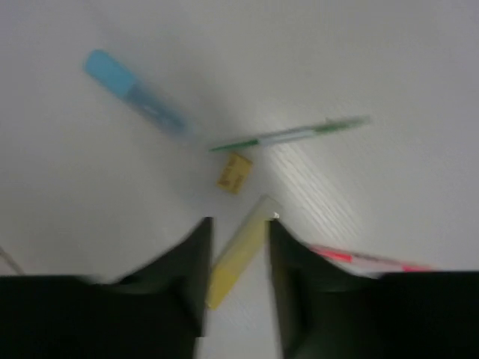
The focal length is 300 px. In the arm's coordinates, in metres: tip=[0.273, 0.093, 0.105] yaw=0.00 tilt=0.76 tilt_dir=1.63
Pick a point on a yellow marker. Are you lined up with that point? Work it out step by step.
Yellow marker: pixel (233, 263)
Where the gripper would land if lowered vertically: (248, 193)
Error right in the picture: about -0.013 m
Error up in the picture: about -0.064 m
Picture right, in the arm's axes = (cos(yaw), sin(yaw)) = (cos(0.00), sin(0.00)) = (1.000, 0.000)
Picture up, in the arm's axes = (-sin(yaw), cos(yaw)) = (0.000, 1.000)
Move = error right * picture right + error up * picture up = -0.013 * (1.000, 0.000) + (-0.064) * (0.000, 1.000) = (-0.013, -0.064) m
New position = tip + move = (0.273, 0.093) + (-0.013, -0.064) = (0.260, 0.029) m
Distance to move = sqrt((-0.013)^2 + (-0.064)^2) = 0.065 m
Lined up (within 0.02 m)? 0.065 >= 0.02, so no
